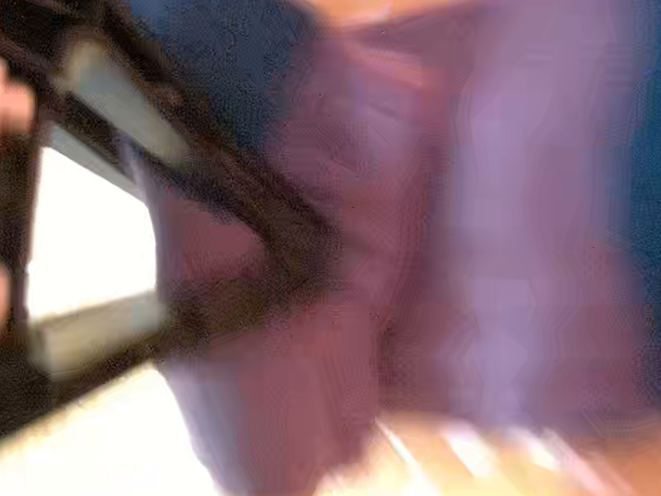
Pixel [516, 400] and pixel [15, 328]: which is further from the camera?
pixel [516, 400]
